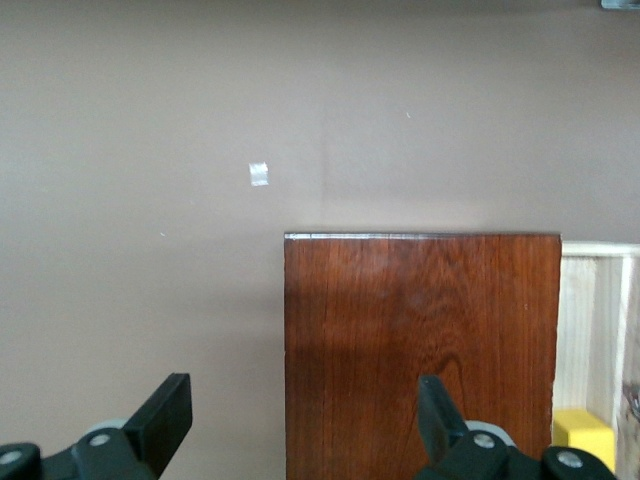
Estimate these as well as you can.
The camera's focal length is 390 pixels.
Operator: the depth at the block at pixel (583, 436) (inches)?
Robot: 16.5 inches
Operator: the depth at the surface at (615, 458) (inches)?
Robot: 16.9 inches
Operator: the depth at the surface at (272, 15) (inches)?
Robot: 21.7 inches
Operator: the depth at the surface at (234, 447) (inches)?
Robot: 23.3 inches
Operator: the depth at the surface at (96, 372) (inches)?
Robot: 23.1 inches
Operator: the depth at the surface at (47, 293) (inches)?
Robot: 22.8 inches
